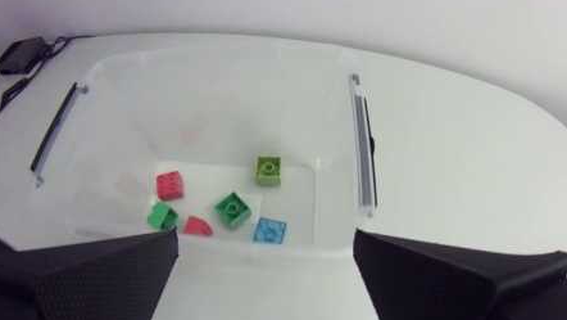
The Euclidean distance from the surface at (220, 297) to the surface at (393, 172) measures 0.273 meters.
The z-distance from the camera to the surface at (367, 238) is 0.095 meters.
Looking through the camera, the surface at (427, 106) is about 0.440 meters away.
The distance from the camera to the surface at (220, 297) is 0.304 meters.
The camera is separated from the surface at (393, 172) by 0.379 meters.
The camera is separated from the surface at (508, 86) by 0.478 meters.
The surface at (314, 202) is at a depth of 0.362 meters.
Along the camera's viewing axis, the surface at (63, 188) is 0.226 meters out.
